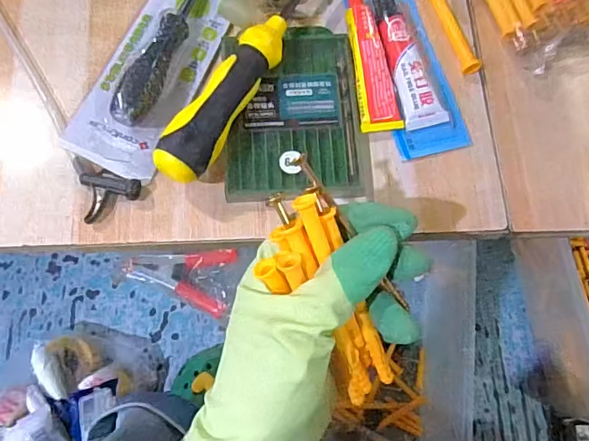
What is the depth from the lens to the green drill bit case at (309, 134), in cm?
30.7
